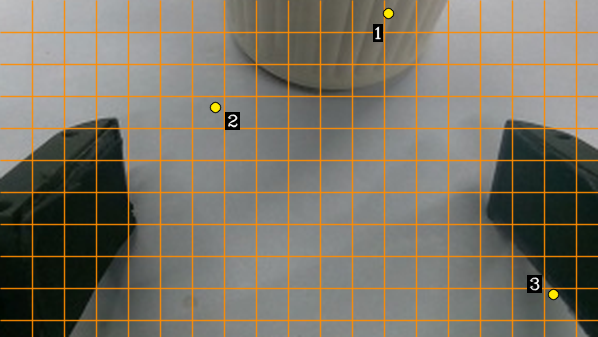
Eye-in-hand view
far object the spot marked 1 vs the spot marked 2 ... spot marked 2
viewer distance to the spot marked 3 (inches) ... 3.9
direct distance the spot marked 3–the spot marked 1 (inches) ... 2.7
